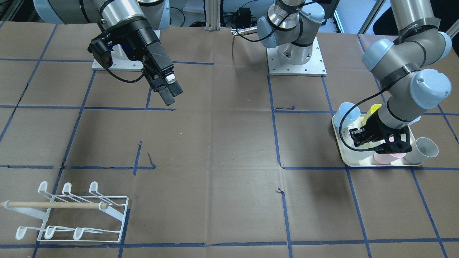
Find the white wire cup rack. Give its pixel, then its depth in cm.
(93, 217), 76.2 cm
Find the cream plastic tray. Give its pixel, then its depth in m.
(402, 163), 0.893 m
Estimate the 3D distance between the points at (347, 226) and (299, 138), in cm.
32.6
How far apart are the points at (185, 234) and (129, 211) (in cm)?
18.6
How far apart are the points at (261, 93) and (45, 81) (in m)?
0.870
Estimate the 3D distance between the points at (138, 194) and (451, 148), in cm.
114.3
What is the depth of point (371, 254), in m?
0.743
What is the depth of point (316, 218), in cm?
78.7
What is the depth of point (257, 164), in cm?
86.7
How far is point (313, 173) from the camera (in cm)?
86.4
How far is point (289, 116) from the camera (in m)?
0.980
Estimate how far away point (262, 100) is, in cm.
100.6
